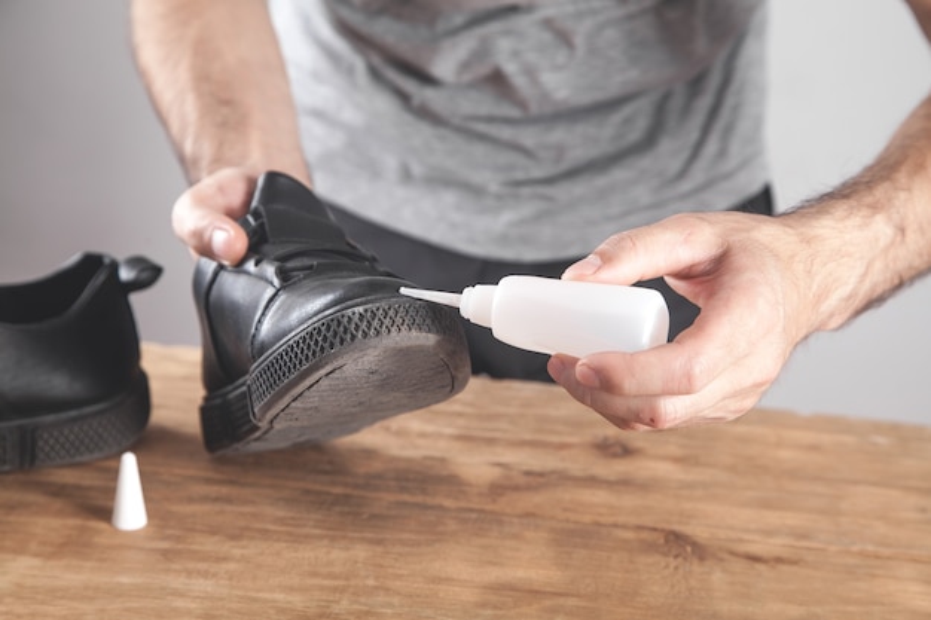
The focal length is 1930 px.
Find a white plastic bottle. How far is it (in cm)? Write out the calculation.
Location: (562, 314)
Endpoints: (402, 290), (667, 326)
Apparent span = √((667 - 402)² + (326 - 290)²) = 267 px
True span ≈ 14.2 cm
Depth = focal length × true span / apparent span = 1930 × 14.2 / 267 = 102.6 cm
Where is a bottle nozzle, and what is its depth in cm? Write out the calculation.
Location: (433, 296)
Endpoints: (400, 290), (461, 301)
Apparent span = √((461 - 400)² + (301 - 290)²) = 62 px
True span ≈ 3.5 cm
Depth = focal length × true span / apparent span = 1930 × 3.5 / 62 = 109.0 cm
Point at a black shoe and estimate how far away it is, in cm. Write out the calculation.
Location: (313, 333)
Endpoints: (197, 268), (443, 399)
Apparent span = √((443 - 197)² + (399 - 268)²) = 279 px
True span ≈ 16.9 cm
Depth = focal length × true span / apparent span = 1930 × 16.9 / 279 = 116.9 cm
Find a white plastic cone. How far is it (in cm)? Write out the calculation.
Location: (128, 495)
Endpoints: (127, 452), (130, 530)
Apparent span = √((130 - 127)² + (530 - 452)²) = 78 px
True span ≈ 4.8 cm
Depth = focal length × true span / apparent span = 1930 × 4.8 / 78 = 118.8 cm
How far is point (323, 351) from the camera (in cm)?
110.8
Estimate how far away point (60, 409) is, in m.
1.270
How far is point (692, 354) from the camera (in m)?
1.007
